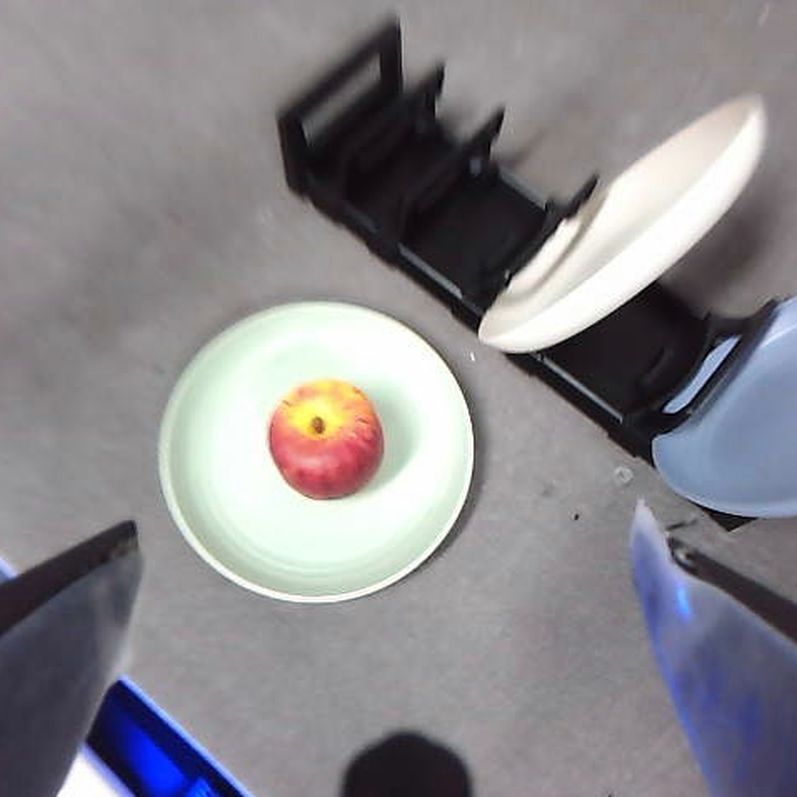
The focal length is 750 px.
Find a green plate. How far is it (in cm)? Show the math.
Location: (287, 546)
Edge pixels: (160, 451), (472, 451)
Apparent size = 472 - 160 = 312 px
Actual size ≈ 19.9 cm
Distance = focal length * actual size / apparent size = 750 * 19.9 / 312 = 47.8 cm
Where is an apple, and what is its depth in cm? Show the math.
Location: (327, 442)
Edge pixels: (300, 387), (352, 492)
Apparent size = sqrt((352 - 300)^2 + (492 - 387)^2) = 117 px
Actual size ≈ 7.0 cm
Distance = focal length * actual size / apparent size = 750 * 7.0 / 117 = 44.9 cm
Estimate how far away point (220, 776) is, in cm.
43.7
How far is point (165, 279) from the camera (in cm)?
54.4
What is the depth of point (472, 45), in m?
0.632
